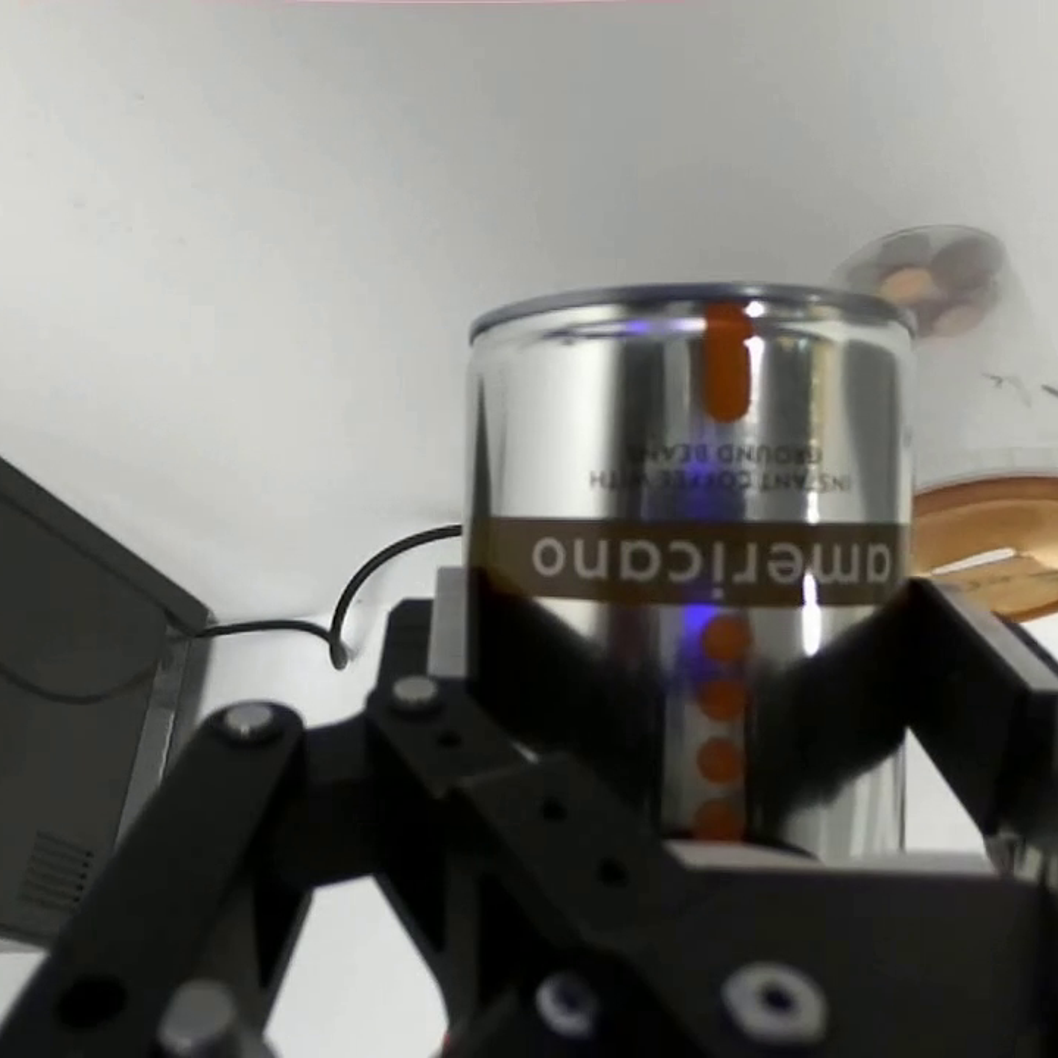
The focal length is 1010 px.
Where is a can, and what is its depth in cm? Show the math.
Pixel: (691, 435)
Edges: (466, 563), (906, 575)
Apparent size = √((906 - 466)² + (575 - 563)²) = 440 px
True size ≈ 6.6 cm
Depth = focal length · true size / apparent size = 1010 · 6.6 / 440 = 15.2 cm
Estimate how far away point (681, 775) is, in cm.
13.8
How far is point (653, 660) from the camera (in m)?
0.14
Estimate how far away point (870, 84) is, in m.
0.35
